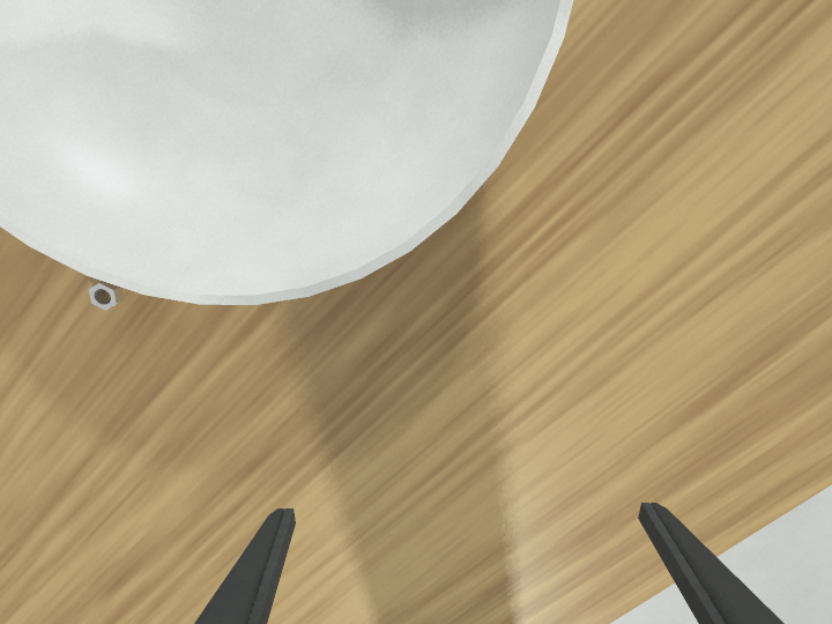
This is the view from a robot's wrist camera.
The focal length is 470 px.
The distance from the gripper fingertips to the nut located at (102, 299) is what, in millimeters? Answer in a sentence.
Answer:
The gap from the gripper tips to the nut located at (102, 299) is around 168 mm.
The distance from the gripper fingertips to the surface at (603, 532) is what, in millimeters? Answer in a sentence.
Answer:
The gap from the gripper tips to the surface at (603, 532) is around 169 mm.
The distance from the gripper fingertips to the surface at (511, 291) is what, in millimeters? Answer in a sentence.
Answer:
The gap from the gripper tips to the surface at (511, 291) is around 107 mm.
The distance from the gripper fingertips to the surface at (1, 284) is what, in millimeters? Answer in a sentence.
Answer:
The gap from the gripper tips to the surface at (1, 284) is around 203 mm.
